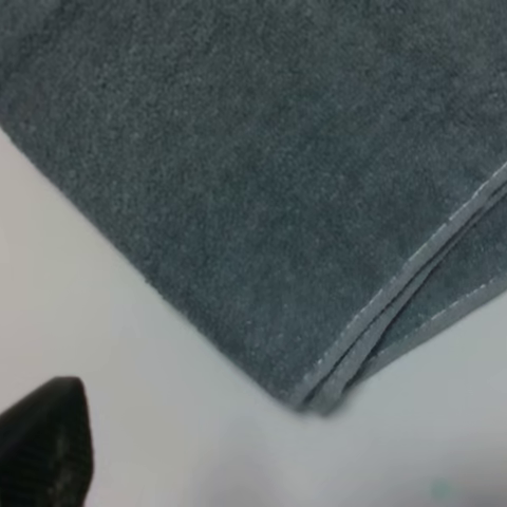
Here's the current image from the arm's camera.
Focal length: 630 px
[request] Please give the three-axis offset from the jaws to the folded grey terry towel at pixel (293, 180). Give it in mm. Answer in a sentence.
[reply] In the end effector's own frame, reaching the folded grey terry towel at pixel (293, 180) takes a move of 11mm to the left, 12mm up and 125mm forward.
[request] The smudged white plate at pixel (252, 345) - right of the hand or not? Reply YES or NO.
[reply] I can't find the smudged white plate in this picture.
